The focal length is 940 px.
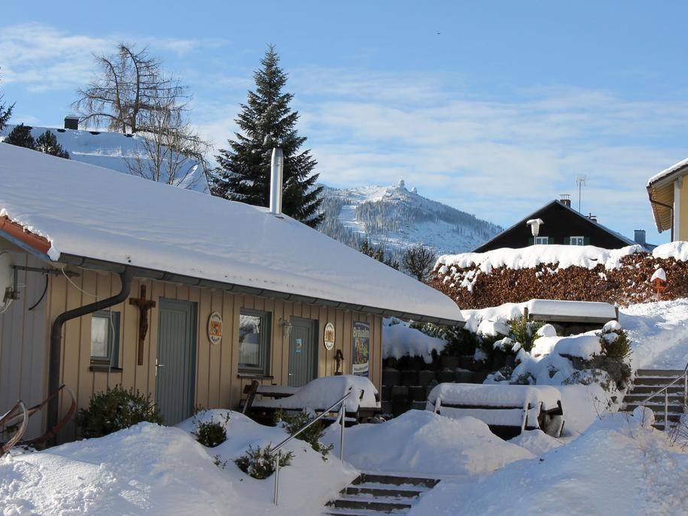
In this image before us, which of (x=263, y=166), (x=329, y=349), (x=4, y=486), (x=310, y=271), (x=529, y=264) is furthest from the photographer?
(x=263, y=166)

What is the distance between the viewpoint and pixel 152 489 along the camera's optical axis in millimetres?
8373

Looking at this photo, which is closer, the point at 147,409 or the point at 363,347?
the point at 147,409

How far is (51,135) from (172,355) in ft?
82.4

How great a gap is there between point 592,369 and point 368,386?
546 cm

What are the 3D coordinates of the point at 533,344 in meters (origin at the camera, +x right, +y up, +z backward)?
(4.00, -1.82, -19.96)

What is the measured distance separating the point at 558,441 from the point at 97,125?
32133mm

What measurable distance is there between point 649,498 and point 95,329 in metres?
6.59

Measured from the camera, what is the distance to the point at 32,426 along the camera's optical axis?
33.7 ft

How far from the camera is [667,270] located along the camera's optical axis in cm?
2479

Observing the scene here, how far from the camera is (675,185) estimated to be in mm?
31592

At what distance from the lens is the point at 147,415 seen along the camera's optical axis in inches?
409

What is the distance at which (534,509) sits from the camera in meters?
7.87

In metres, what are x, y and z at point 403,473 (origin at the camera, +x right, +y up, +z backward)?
(0.73, -2.65, -11.61)

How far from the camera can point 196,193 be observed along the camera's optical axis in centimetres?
1608

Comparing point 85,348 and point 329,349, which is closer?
point 85,348

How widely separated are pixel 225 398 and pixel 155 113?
28.1 meters

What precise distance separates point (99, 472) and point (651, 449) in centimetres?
498

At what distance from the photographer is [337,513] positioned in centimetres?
1005

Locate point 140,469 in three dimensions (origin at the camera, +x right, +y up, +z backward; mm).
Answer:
(-1864, -1940, -8662)

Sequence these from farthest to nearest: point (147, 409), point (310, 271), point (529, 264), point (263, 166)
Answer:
point (263, 166), point (529, 264), point (310, 271), point (147, 409)

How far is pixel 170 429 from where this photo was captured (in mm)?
9623

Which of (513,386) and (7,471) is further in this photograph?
(513,386)
